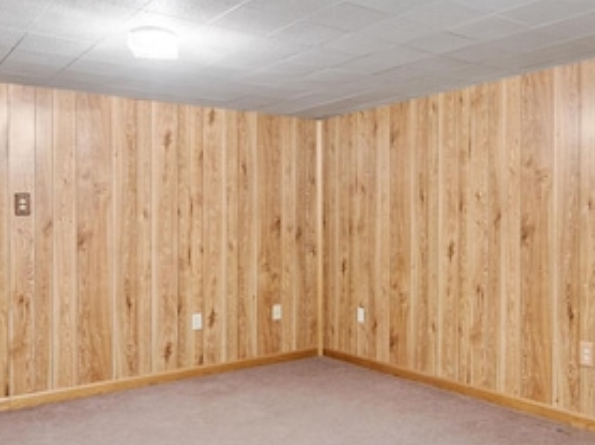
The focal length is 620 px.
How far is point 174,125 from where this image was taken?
17.2 ft

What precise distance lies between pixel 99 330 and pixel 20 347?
1.77ft

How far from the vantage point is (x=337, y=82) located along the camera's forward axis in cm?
441

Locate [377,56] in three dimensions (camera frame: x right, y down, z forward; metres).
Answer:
(0.50, -0.99, 3.71)

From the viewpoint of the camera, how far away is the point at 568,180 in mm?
3810

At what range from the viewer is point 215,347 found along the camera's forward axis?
5470 millimetres

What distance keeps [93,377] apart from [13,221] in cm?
129

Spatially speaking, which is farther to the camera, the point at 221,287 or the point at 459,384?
the point at 221,287

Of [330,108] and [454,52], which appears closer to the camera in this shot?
[454,52]

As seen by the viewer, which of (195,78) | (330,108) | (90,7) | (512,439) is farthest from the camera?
(330,108)

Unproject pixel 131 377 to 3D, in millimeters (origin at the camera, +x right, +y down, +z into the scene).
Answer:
(-1266, 1221, 5030)

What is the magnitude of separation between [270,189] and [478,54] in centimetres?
260

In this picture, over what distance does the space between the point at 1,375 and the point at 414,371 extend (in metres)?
3.02

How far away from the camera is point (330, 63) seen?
3.88m

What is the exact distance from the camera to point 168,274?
5.24 meters

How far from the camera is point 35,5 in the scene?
2.95 metres

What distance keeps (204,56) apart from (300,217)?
247 cm

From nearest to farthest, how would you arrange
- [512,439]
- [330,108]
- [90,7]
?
1. [90,7]
2. [512,439]
3. [330,108]

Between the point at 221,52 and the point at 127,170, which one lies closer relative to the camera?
the point at 221,52

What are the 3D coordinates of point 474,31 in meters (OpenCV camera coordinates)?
(0.93, -0.99, 3.17)

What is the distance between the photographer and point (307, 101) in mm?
5128

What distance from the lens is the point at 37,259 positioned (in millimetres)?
4717

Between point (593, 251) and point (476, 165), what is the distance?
1115 millimetres
